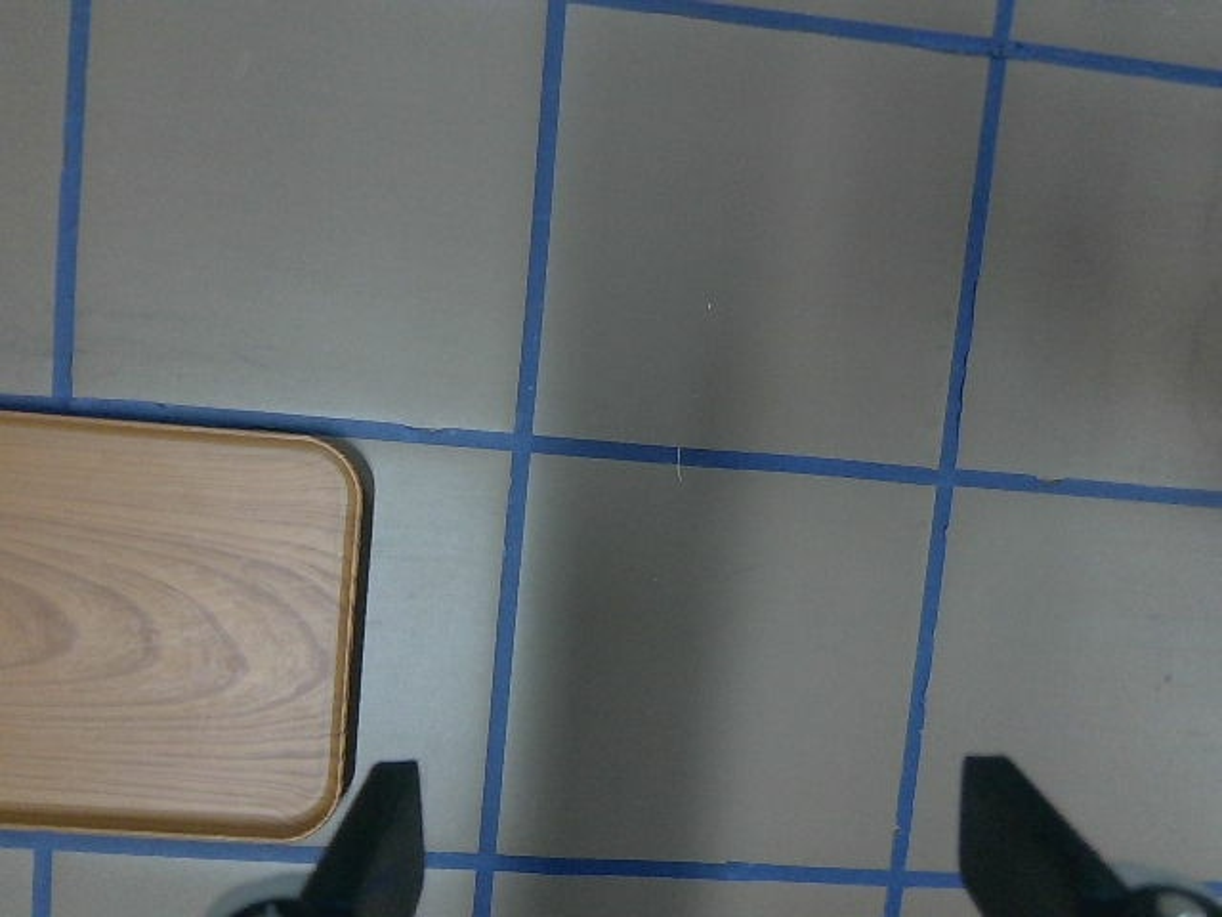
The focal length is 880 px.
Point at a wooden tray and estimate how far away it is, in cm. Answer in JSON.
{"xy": [180, 562], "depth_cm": 47.4}
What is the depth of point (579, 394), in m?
0.49
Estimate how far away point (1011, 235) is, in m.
0.50
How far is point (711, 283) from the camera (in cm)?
48.7
